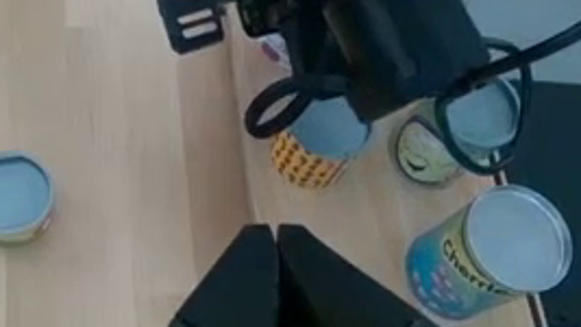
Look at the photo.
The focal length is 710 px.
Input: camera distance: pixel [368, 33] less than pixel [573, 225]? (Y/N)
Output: Y
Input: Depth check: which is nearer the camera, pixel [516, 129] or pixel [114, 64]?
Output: Pixel [516, 129]
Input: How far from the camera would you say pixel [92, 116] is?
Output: 56.7cm
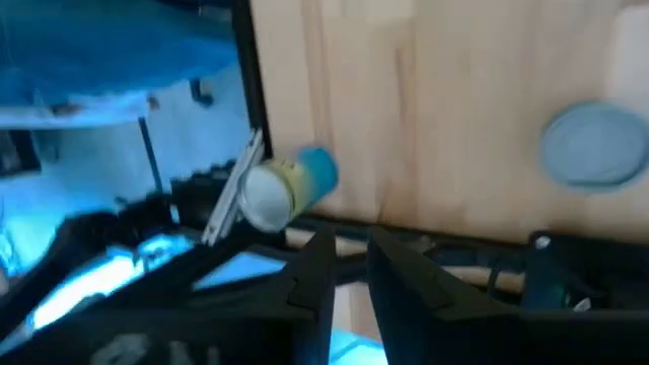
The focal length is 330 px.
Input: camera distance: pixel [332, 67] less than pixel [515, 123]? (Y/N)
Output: N
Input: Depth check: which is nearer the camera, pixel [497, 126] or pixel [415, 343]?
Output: Pixel [415, 343]
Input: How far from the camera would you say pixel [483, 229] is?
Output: 31.9cm
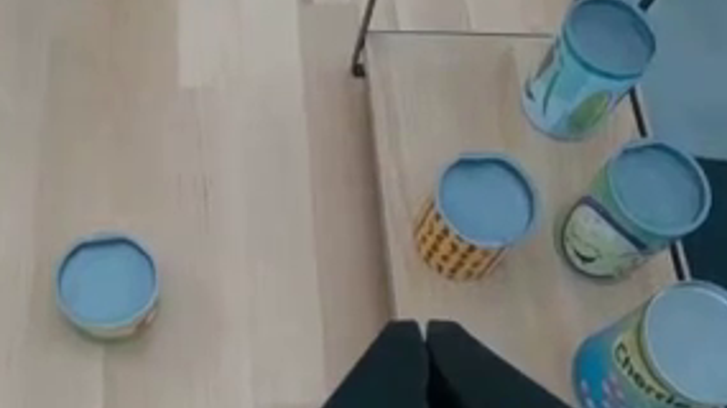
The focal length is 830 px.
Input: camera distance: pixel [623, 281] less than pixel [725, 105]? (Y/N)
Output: Y
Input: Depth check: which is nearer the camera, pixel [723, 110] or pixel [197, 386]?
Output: Pixel [197, 386]
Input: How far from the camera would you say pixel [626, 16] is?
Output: 55.5cm
